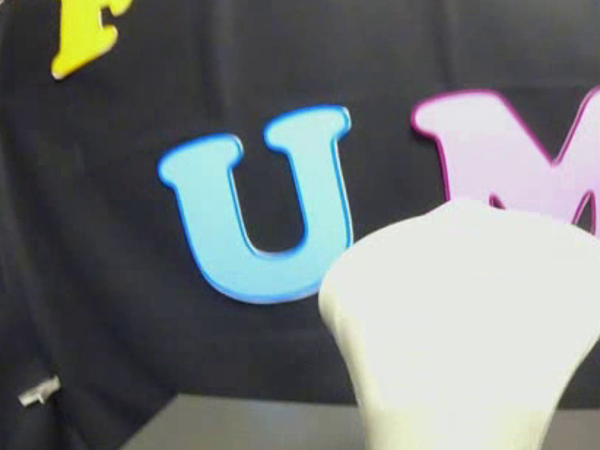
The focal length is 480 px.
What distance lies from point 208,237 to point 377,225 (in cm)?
28.2

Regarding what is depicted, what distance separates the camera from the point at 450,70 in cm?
61.3

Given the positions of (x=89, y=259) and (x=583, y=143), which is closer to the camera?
(x=583, y=143)

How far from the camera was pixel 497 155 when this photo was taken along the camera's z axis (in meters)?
0.614

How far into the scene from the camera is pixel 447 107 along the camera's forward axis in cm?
62.4

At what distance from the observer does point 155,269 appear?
845mm

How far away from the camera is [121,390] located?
3.179 feet

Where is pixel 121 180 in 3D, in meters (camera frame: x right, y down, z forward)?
(-0.322, -0.107, 0.822)

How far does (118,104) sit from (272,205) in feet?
1.204

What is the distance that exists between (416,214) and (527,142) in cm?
19.5

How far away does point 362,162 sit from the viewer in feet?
2.236

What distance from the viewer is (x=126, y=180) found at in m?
0.818

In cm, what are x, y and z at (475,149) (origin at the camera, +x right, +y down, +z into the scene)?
(22.9, -12.6, 62.3)

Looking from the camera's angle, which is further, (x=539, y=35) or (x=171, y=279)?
(x=171, y=279)

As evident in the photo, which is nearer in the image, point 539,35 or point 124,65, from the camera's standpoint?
point 539,35

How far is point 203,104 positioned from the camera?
2.427 ft

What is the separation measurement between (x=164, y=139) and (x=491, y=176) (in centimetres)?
51.7

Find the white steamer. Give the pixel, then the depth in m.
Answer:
(457, 387), 0.110 m
